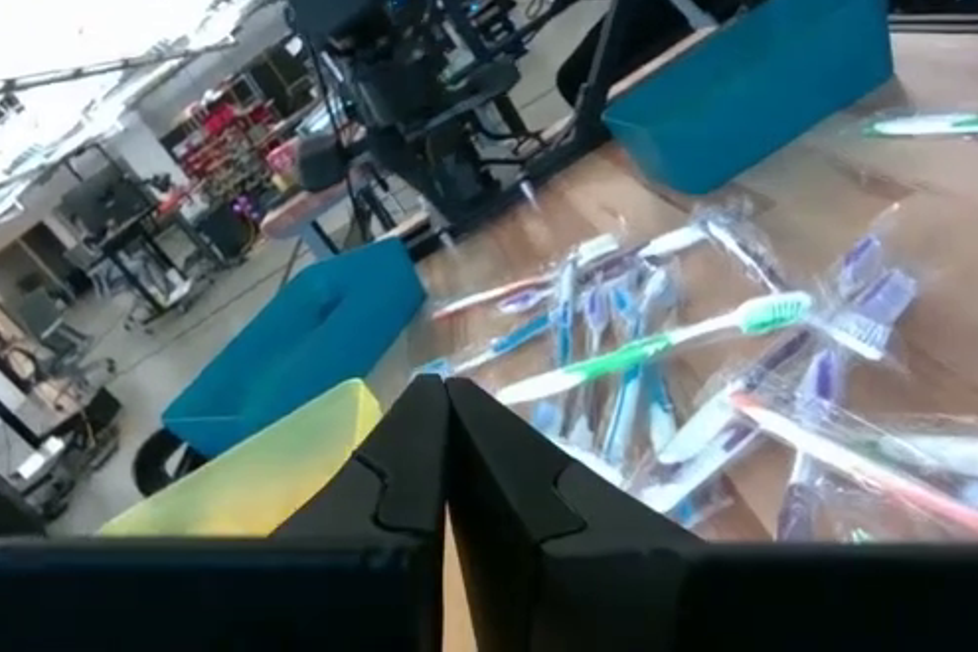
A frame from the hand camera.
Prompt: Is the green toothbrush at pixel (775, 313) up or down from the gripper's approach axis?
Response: down

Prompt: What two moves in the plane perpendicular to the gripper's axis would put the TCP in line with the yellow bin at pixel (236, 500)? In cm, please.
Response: 13 cm left, then 26 cm down

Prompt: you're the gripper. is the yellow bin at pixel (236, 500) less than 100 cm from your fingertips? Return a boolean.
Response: true

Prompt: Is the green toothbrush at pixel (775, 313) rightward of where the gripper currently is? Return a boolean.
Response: true

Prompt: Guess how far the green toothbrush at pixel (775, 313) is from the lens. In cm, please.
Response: 32 cm

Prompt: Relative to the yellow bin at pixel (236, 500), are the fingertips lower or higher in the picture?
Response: higher

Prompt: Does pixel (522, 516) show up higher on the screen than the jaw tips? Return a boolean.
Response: false

